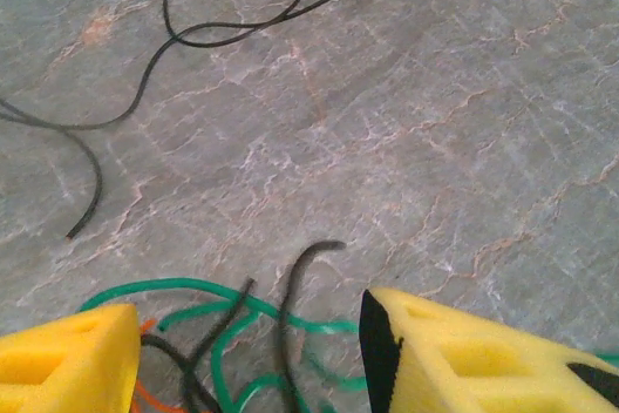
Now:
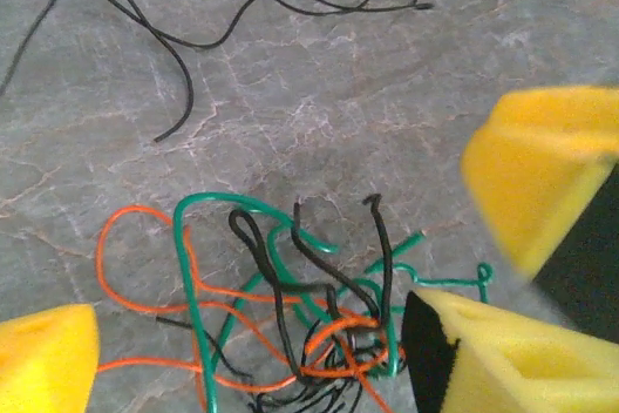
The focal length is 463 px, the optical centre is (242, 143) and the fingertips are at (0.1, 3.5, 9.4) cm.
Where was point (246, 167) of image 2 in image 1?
[194, 250]
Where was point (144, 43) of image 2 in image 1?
[39, 143]
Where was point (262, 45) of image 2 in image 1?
[182, 98]
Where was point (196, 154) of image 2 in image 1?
[125, 253]
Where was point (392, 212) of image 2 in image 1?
[417, 251]
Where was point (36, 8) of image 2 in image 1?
out of view
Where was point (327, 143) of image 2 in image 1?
[297, 188]
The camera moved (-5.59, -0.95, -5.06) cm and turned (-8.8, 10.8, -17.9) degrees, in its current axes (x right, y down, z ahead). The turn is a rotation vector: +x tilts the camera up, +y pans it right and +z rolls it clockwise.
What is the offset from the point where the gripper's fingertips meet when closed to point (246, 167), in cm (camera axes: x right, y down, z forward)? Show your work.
Same point in image 1: (194, 250)
Lens distortion: small
Without the rotation = (194, 250) rotated by (8.8, -10.8, 17.9) degrees = (85, 147)
Shift in x = 85 - 246 = -161 px
Pixels from centre = 85 - 242 = -157 px
Depth = (focal length * move right - pixels from centre * move ahead) / shift = (463 * (-5.59) - (-157) * (-5.06)) / (-161) = (-2588.17 - 794.42) / (-161) = -3382.59 / (-161) = 21.0 cm
Right of the camera = (x - centre x) * depth / focal length = (246 - 242) * 21.0 / 463 = 0.2 cm
Down from the camera = (y - centre y) * depth / focal length = (167 - 143) * 21.0 / 463 = 1.1 cm
From the fingertips = (right, down, depth) - fingertips = (0.2, 1.1, 21.0) - (0.1, 3.5, 9.4) = (0.1, -2.4, 11.6) cm
Between the fingers? no
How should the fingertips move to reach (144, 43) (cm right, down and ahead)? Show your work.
Same point in image 1: (39, 143)
Lens distortion: small
Without the rotation = (39, 143) rotated by (8.8, -10.8, 17.9) degrees = (-58, -18)
Shift in x = -58 - 144 = -202 px
Pixels from centre = -58 - 242 = -300 px
Depth = (focal length * move right - pixels from centre * move ahead) / shift = (463 * (-5.59) - (-300) * (-5.06)) / (-202) = (-2588.17 - 1518) / (-202) = -4106.17 / (-202) = 20.3 cm
Right of the camera = (x - centre x) * depth / focal length = (144 - 242) * 20.3 / 463 = -4.3 cm
Down from the camera = (y - centre y) * depth / focal length = (43 - 143) * 20.3 / 463 = -4.4 cm
From the fingertips = (right, down, depth) - fingertips = (-4.3, -4.4, 20.3) - (0.1, 3.5, 9.4) = (-4.4, -7.9, 10.9) cm
Between the fingers? no
